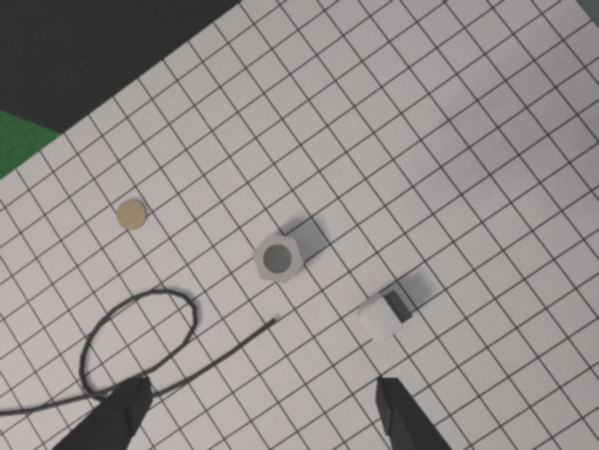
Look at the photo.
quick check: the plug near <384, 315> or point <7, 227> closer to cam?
The plug near <384, 315>
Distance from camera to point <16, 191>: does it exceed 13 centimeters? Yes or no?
Yes
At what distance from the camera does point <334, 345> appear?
22.7 centimeters
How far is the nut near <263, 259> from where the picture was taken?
21.9 centimeters
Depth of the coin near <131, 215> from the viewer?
23.9 centimeters
